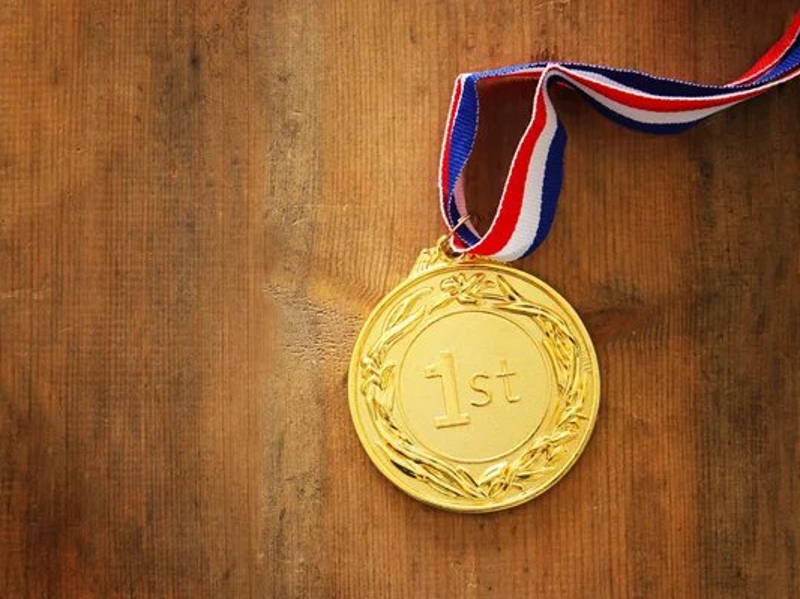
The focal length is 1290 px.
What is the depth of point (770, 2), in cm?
26.4
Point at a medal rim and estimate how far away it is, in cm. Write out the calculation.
Pixel: (398, 476)
Endpoints: (350, 374), (599, 398)
Size in the image = √((599 - 350)² + (398 - 374)²) = 250 px
True size ≈ 5.0 cm
Depth = focal length · true size / size in the image = 1290 · 5.0 / 250 = 25.8 cm
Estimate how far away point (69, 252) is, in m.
0.261
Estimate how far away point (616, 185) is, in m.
0.264
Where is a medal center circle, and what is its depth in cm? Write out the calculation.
Pixel: (475, 385)
Endpoints: (416, 437), (538, 331)
Size in the image = √((538 - 416)² + (437 - 331)²) = 162 px
True size ≈ 3.2 cm
Depth = focal length · true size / size in the image = 1290 · 3.2 / 162 = 25.5 cm
